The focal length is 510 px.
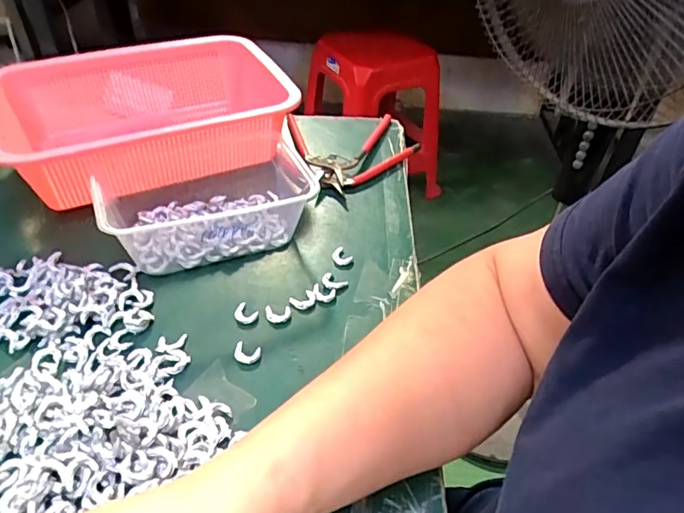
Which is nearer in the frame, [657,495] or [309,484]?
[657,495]

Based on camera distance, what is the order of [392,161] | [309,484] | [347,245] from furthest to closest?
[392,161]
[347,245]
[309,484]

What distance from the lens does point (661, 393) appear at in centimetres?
16.8

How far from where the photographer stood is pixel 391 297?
395 mm

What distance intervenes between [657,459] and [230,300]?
0.289 m

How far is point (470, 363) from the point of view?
0.907 ft

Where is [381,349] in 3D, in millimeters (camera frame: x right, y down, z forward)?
(22, 51, 280)

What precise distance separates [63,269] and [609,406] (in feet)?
1.220

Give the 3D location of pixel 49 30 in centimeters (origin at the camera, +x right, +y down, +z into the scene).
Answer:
(-75.5, -58.4, 131.9)

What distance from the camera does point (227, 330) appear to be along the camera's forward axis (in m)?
0.363

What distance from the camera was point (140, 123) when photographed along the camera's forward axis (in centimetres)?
56.7

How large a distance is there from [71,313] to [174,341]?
7.6 cm

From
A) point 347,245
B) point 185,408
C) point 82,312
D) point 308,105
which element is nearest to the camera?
point 185,408

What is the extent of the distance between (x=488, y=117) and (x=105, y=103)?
5.932 ft

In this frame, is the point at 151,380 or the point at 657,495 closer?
the point at 657,495

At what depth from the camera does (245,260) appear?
1.354 feet

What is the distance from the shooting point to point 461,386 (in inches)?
10.63

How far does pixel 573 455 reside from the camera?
0.621 ft

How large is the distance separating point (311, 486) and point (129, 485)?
113 mm

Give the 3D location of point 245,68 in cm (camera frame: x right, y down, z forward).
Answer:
(-10.2, -19.9, 54.2)

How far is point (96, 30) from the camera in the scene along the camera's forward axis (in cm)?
162.2

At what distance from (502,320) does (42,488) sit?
26.5 centimetres

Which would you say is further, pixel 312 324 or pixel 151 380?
pixel 312 324
